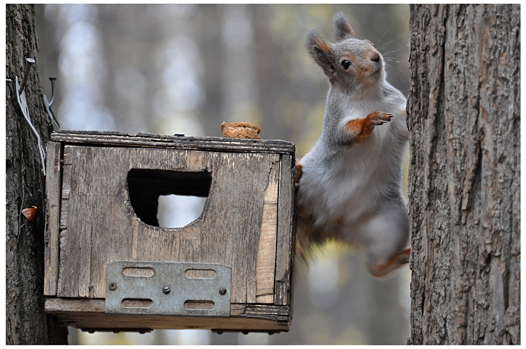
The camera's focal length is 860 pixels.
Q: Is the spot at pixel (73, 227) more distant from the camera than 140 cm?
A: no
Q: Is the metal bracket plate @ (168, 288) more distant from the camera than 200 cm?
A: no
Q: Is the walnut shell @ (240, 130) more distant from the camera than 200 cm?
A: no
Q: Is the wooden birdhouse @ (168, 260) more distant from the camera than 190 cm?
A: no
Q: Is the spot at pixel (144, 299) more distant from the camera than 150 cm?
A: no
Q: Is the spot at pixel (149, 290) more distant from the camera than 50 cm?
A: yes
